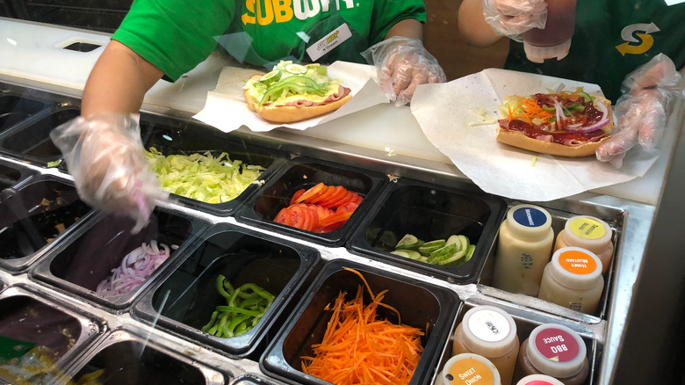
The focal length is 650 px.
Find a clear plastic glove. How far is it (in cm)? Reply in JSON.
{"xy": [110, 165], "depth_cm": 72.3}
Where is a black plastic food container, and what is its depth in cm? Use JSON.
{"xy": [239, 269], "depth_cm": 78.4}
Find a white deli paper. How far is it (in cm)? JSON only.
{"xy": [501, 162], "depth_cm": 82.0}
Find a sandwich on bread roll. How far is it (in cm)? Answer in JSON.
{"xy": [556, 122], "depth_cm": 83.4}
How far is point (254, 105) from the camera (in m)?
0.929
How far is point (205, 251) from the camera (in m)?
0.752
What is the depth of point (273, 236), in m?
0.748
